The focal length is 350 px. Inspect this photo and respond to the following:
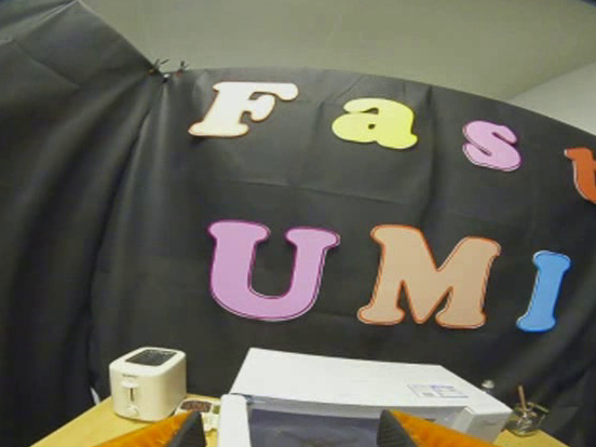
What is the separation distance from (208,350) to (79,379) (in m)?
0.370

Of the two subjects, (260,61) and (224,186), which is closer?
(224,186)

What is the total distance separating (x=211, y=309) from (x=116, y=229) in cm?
32.9

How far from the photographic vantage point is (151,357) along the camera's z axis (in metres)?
0.626

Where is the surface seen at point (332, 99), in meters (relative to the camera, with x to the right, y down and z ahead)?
(0.085, -0.361, 0.825)

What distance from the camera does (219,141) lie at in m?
0.803

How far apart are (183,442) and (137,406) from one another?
1.831 feet

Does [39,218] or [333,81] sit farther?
[333,81]

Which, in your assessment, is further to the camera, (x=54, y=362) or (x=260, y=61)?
(x=260, y=61)

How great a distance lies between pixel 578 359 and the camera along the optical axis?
2.127 ft

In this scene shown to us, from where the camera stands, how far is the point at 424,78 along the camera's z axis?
4.430ft

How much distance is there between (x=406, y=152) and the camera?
799 millimetres

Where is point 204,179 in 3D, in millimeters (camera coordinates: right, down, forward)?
(-216, -122, 786)

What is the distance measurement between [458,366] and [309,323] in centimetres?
39.1

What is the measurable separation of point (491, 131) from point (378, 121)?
31.2 cm

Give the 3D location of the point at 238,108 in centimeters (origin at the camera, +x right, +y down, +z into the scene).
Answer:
(-14.5, -33.3, 81.7)

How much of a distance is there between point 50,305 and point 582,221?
4.598ft

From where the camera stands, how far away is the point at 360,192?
77.9cm

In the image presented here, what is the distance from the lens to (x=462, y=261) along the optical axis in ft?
2.420

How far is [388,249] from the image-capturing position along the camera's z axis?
0.742 m

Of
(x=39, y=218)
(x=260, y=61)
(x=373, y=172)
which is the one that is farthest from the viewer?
(x=260, y=61)

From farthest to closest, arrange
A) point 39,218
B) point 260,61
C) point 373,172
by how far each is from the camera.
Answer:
point 260,61, point 373,172, point 39,218

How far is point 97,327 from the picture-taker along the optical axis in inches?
28.16
